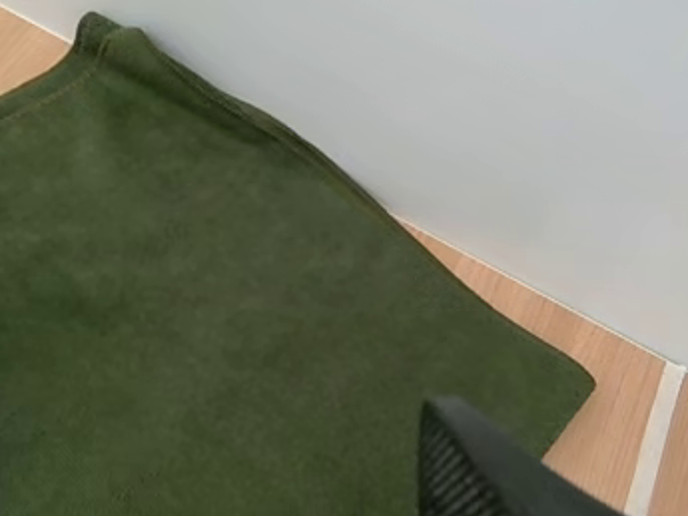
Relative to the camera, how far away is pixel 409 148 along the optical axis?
1.468 feet

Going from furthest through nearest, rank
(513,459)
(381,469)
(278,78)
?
(278,78), (381,469), (513,459)

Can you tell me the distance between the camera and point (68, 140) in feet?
1.555

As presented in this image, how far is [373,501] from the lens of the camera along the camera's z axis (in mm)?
404

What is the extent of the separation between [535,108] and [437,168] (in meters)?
0.081

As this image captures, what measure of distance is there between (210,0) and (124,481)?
0.264m

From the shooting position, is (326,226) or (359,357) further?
(326,226)

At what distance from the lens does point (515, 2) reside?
1.122 ft

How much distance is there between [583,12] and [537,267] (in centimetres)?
18.2

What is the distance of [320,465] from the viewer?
1.335 ft

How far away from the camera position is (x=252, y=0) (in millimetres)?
414

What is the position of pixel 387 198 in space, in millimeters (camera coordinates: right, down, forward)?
(27, -38, 491)

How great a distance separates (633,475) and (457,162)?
0.199 meters

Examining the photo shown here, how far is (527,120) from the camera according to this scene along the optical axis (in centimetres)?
39.1

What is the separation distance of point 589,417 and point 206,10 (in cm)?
32.1

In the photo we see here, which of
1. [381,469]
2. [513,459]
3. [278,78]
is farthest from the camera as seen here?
[278,78]

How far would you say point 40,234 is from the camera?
0.438 meters

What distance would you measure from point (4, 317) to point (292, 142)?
0.656 feet

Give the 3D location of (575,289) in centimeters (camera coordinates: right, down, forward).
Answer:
(13.8, 1.9, 47.5)

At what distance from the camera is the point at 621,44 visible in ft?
1.098

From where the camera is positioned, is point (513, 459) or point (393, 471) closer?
point (513, 459)

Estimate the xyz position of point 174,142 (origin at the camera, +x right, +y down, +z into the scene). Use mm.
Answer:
(-110, -75, 492)
